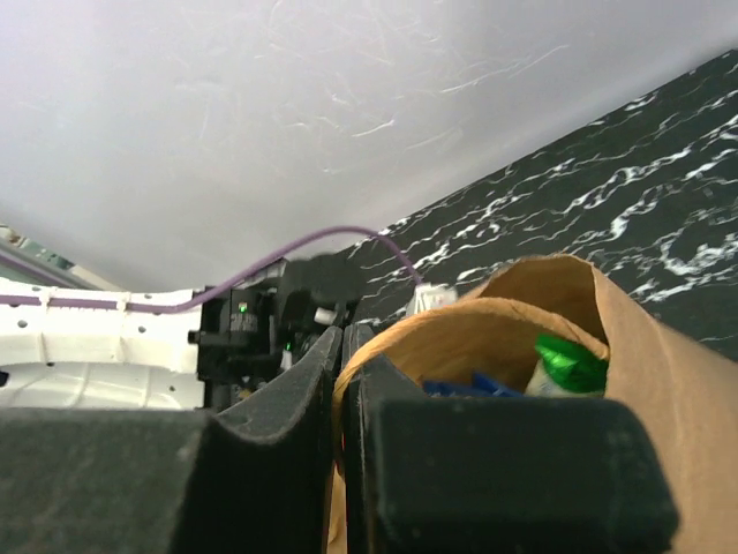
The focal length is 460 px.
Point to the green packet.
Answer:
(567,360)

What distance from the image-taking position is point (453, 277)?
0.61 meters

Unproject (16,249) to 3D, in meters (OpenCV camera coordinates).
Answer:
(-0.547, -0.049, 0.695)

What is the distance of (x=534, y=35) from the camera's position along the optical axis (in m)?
0.55

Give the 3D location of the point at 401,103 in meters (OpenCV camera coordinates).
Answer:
(0.042, -0.234, 0.596)

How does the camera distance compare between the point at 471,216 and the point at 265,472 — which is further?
the point at 471,216

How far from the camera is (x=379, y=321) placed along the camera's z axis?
2.093 feet

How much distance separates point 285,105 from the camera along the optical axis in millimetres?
581

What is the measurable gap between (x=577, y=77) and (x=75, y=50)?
61.3 cm

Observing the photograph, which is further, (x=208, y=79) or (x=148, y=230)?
(x=148, y=230)

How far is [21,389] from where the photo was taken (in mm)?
400

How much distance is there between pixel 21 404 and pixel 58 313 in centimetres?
11.0

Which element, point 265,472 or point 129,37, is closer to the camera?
point 265,472

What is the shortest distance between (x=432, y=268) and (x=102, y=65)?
0.47m

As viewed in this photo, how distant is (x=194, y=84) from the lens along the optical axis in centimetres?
54.7

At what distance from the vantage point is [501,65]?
571 mm

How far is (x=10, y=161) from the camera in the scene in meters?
0.60

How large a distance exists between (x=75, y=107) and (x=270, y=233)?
12.32 inches
